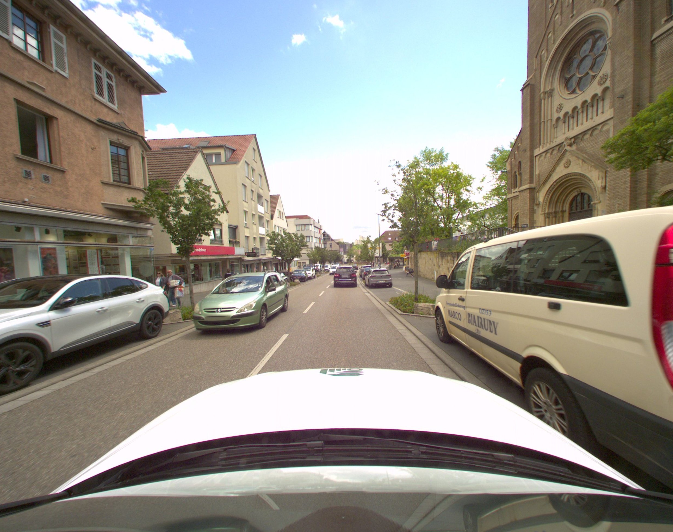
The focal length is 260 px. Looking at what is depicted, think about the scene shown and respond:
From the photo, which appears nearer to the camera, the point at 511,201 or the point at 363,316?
the point at 363,316

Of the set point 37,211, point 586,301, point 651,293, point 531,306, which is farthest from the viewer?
point 37,211

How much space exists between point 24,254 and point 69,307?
6.01 m

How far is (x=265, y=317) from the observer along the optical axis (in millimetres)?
7289

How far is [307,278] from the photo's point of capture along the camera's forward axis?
3246 centimetres

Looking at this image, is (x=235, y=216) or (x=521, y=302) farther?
(x=235, y=216)

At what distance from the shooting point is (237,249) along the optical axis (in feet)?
83.1

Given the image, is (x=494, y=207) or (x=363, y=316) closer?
(x=363, y=316)

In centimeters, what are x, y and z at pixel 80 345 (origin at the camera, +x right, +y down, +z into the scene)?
(-445, 136, 460)

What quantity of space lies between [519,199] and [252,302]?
24.9 m

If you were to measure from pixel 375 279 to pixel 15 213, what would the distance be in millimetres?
16864

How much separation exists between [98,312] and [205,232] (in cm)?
529

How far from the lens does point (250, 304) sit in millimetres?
7167

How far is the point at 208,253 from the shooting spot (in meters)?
19.3

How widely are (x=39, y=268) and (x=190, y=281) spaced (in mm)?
4144

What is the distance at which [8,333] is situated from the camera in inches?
142

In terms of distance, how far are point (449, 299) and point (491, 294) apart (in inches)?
63.6

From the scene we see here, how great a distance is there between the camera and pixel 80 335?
461cm

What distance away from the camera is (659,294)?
4.47 ft

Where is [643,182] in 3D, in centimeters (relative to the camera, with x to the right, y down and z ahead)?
(1498, -402, 1281)

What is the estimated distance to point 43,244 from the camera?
8137 mm

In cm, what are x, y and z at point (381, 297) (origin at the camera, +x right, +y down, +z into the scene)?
(230, 157, 1332)

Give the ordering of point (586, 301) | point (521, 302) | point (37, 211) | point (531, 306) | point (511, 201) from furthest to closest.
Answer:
point (511, 201) > point (37, 211) > point (521, 302) > point (531, 306) > point (586, 301)
